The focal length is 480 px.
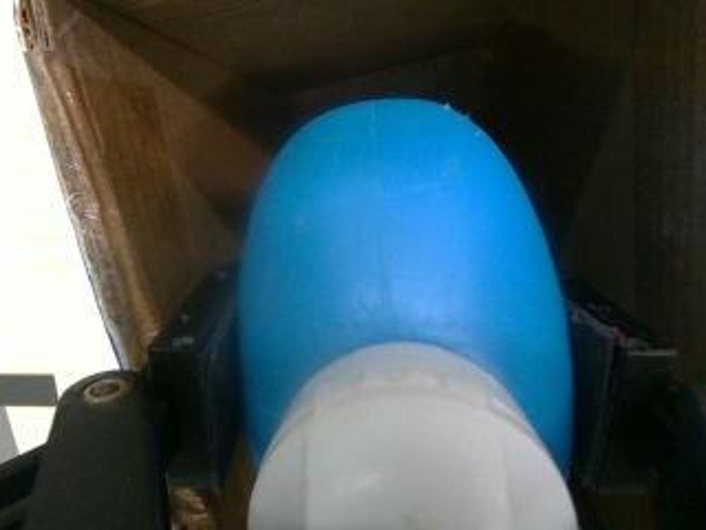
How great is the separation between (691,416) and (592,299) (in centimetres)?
2.8

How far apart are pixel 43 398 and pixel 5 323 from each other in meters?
0.06

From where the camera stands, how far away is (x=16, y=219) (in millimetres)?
294

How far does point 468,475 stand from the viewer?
0.05 meters

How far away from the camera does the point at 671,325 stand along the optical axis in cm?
8.8

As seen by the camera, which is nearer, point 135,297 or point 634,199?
point 135,297

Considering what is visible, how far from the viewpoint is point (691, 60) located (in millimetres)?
94

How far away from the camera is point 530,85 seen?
0.19m

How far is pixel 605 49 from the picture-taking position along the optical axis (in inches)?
5.04

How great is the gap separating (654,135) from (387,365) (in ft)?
0.29

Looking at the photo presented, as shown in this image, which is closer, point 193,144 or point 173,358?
point 173,358

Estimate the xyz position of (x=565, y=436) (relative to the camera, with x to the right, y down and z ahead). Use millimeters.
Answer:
(36, 29, 81)

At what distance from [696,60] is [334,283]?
0.08 m

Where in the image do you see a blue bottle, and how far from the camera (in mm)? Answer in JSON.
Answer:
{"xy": [402, 266], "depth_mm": 76}

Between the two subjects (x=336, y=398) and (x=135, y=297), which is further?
(x=135, y=297)

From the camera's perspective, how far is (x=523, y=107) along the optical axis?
199mm

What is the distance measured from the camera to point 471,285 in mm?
77

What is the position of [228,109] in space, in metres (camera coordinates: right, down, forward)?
(-0.045, -0.056, 0.171)
